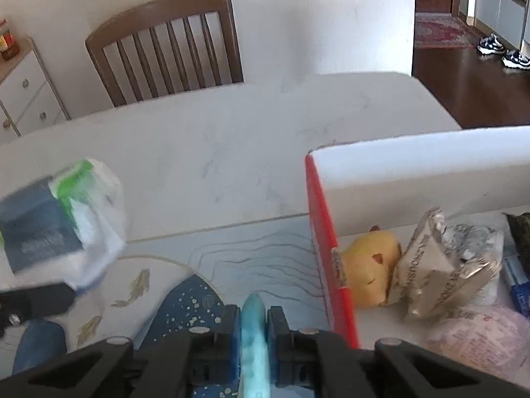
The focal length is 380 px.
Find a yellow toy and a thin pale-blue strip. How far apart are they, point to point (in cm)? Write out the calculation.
Yellow toy: pixel (369, 267), depth ≈ 27.8 cm
Thin pale-blue strip: pixel (255, 335), depth ≈ 11.7 cm
Offset across the image ≈ 8.2 cm
Depth offset = 27.8 - 11.7 = 16.1 cm
Distance = sqrt(offset across the image^2 + depth offset^2) = sqrt(8.2^2 + 16.1^2) = 18.1 cm
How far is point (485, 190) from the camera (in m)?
0.324
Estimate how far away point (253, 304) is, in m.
0.126
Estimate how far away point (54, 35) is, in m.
0.998
